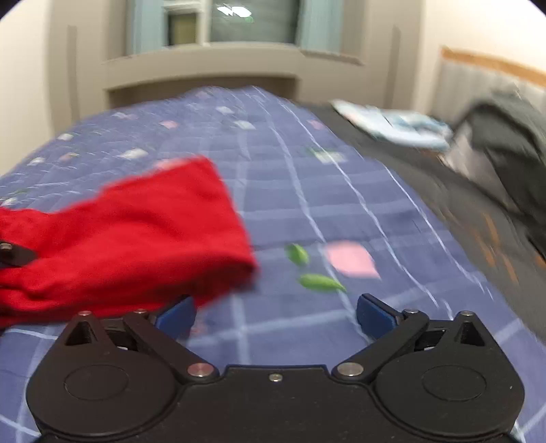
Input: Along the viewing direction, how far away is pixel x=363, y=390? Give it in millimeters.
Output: 48
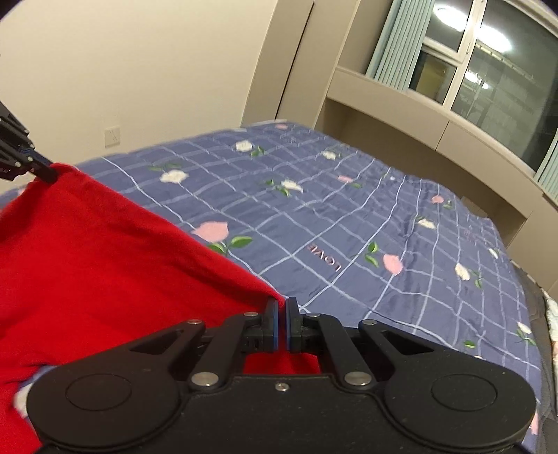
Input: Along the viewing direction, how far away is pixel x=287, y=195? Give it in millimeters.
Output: 483
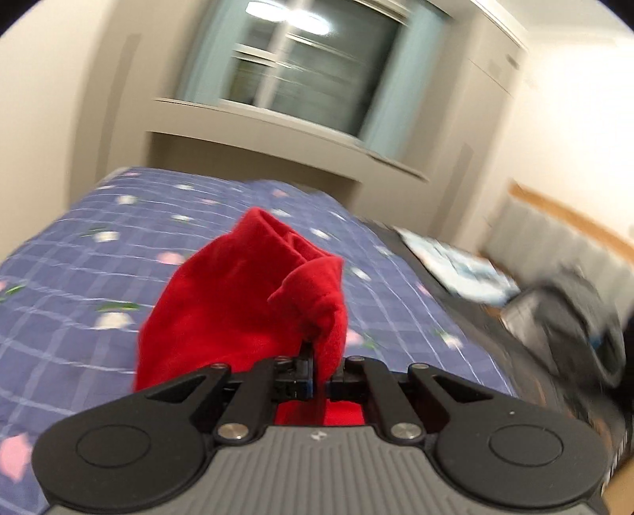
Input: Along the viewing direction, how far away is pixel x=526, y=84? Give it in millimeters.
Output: 1511
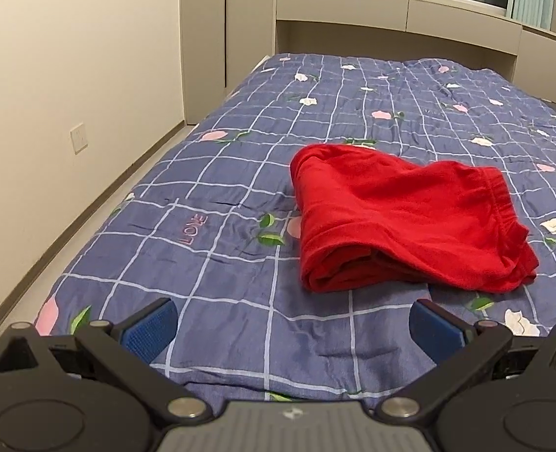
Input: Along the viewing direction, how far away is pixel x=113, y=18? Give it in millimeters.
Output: 1207
